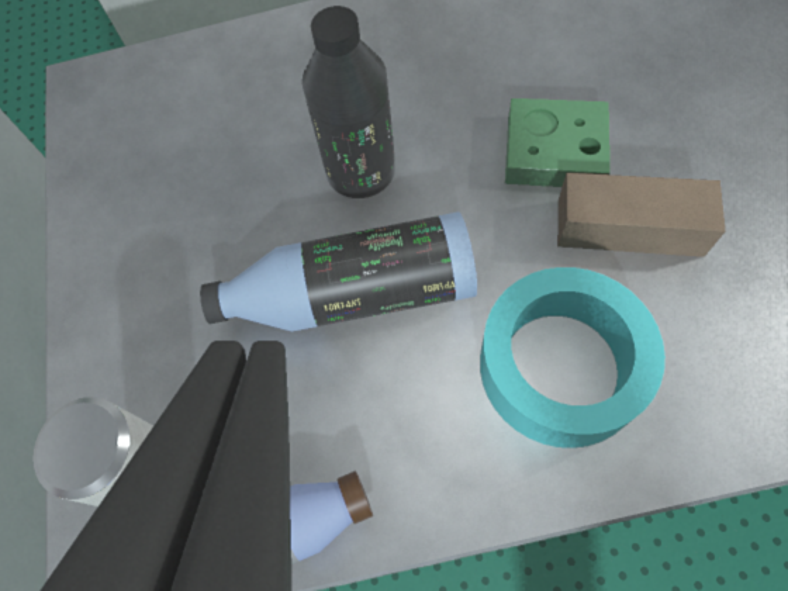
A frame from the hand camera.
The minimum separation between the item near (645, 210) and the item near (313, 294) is 7.2 centimeters.
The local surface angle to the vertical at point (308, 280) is 70°.
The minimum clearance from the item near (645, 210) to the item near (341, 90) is 13.1 centimeters.
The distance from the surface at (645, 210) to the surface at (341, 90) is 22.8 centimeters.
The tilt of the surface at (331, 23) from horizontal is 0°.
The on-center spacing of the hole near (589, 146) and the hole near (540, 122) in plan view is 4.2 centimeters.
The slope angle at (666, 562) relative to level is 0°.
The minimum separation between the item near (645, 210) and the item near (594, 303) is 3.8 centimeters.
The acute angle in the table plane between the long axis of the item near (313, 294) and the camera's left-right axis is 11°.
